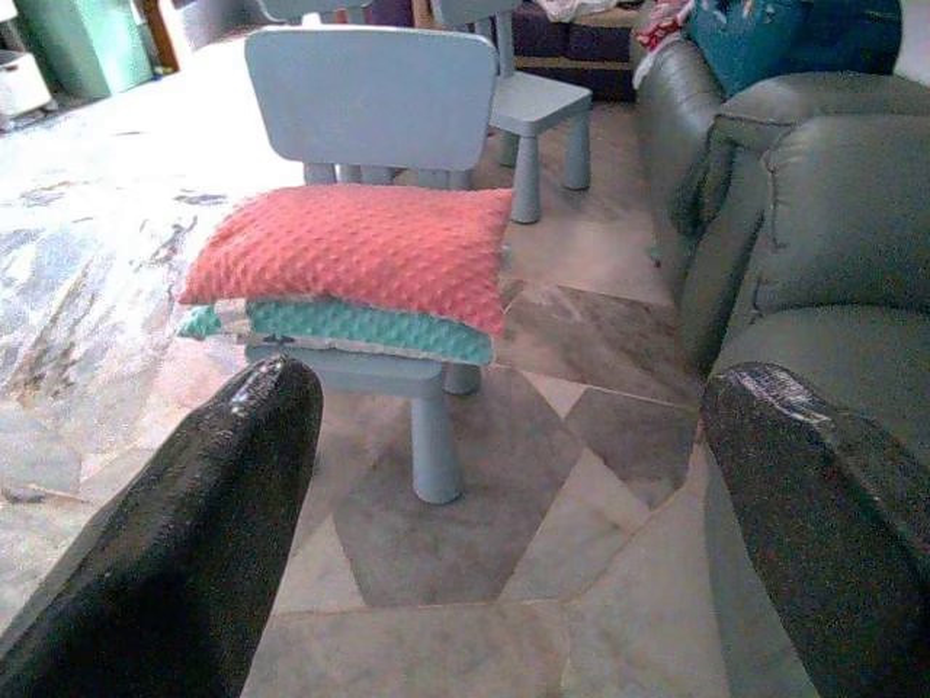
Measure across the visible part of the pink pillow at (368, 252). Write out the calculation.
Physical size ≈ 39.8 cm
Endpoints: (209, 242), (499, 261)
Size in the image = √((499 - 209)² + (261 - 242)²) = 291 px
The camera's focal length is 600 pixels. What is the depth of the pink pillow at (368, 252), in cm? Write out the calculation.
Depth = focal length × physical size / size in the image = 600 × 39.8 / 291 = 82.1 cm
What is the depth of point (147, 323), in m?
1.379
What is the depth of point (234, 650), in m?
0.072
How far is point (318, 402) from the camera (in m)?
0.105
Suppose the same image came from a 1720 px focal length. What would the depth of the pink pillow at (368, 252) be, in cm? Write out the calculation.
Depth = focal length × physical size / size in the image = 1720 × 39.8 / 291 = 235.2 cm
